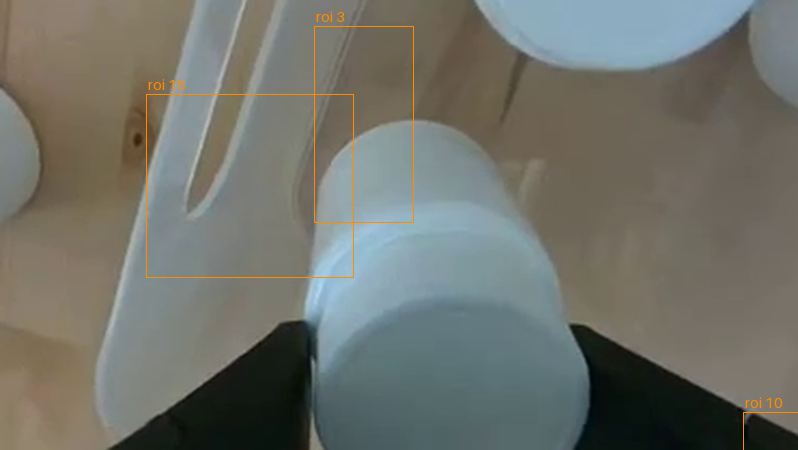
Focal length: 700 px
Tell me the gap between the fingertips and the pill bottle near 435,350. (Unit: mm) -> It's 22 mm.
